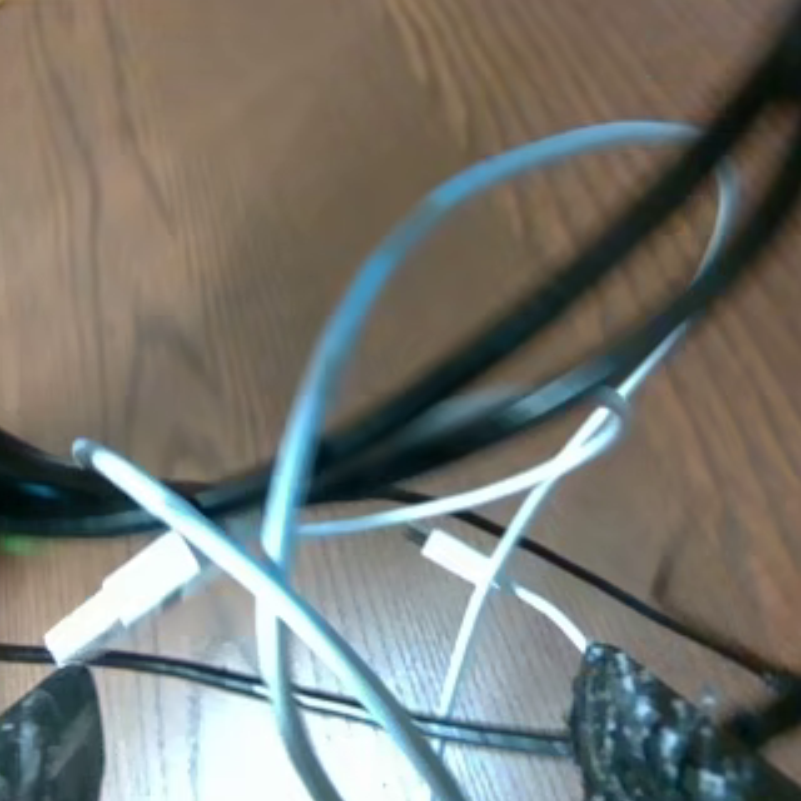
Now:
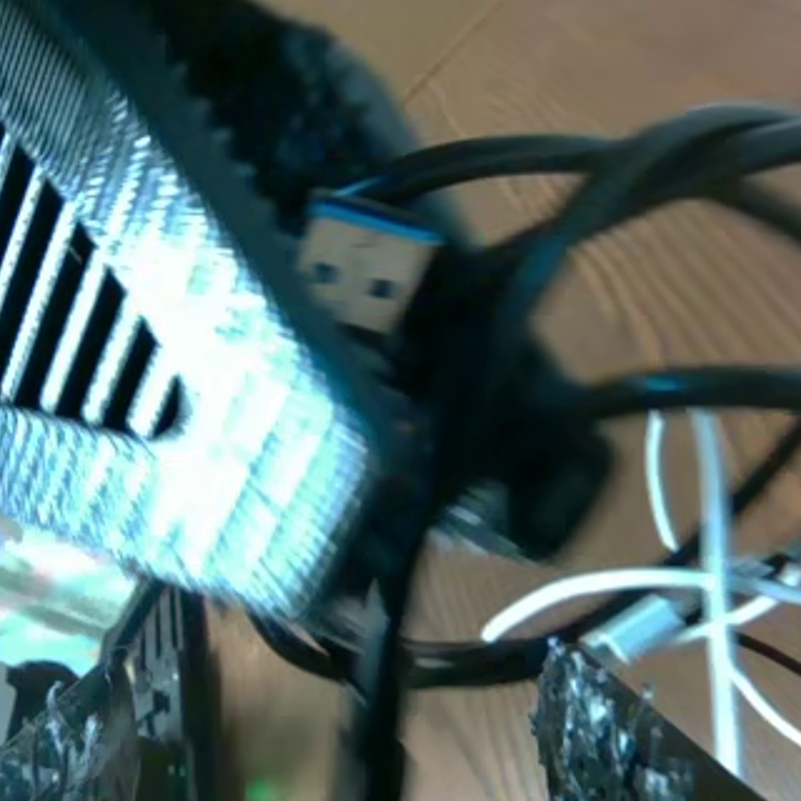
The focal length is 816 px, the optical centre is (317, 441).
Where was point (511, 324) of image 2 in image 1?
moved
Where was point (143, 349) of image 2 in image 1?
moved
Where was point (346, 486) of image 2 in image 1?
moved
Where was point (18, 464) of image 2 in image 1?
moved
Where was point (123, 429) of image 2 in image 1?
moved
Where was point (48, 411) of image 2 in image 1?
moved
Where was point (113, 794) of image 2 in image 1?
on the gripper
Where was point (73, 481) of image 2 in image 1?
moved
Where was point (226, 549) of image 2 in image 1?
moved
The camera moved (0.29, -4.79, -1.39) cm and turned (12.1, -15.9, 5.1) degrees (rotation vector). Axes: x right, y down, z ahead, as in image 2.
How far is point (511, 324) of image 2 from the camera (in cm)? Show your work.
Match in image 1: it moved, so can't triangulate
Estimated depth: about 8.3 cm
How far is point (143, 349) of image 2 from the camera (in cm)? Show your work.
Match in image 1: it moved, so can't triangulate
Estimated depth: about 6.9 cm
